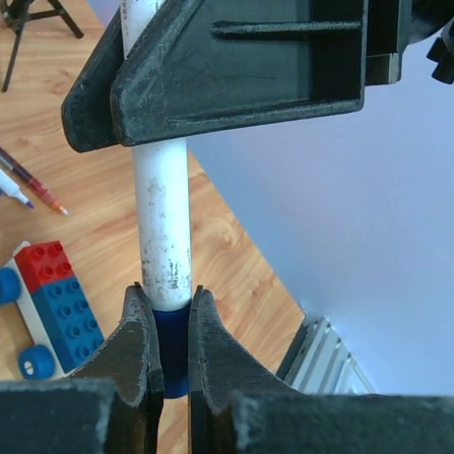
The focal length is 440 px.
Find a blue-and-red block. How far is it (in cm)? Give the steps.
Pixel: (44, 266)
Opposite edges: (37, 313), (83, 293)
Size in pixels = √((83 - 37)² + (313 - 293)²) = 50 px
Real size ≈ 3.5 cm
Depth = focal length × real size / size in pixels = 440 × 3.5 / 50 = 30.8 cm
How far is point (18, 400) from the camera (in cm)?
3.4
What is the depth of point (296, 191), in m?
0.635
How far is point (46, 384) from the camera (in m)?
0.035
